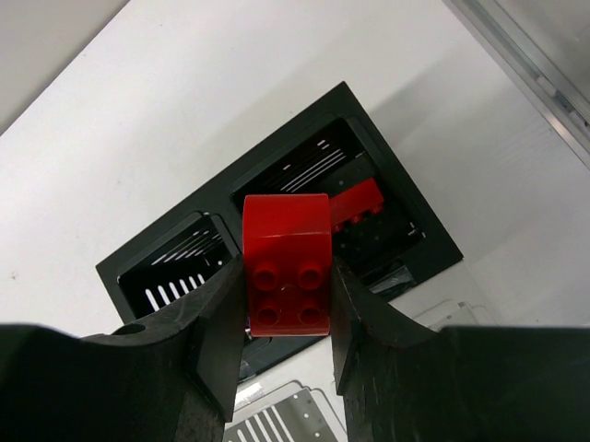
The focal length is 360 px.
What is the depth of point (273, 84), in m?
0.333
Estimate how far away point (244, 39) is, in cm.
34.0
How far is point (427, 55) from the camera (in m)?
0.298
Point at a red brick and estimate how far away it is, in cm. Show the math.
Pixel: (288, 264)
Endpoints: (286, 194), (288, 335)
Size in pixels = √((288 - 286)² + (335 - 194)²) = 141 px
Real size ≈ 5.6 cm
Depth = focal length · real size / size in pixels = 360 · 5.6 / 141 = 14.3 cm
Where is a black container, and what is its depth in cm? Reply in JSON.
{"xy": [166, 267], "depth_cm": 25.7}
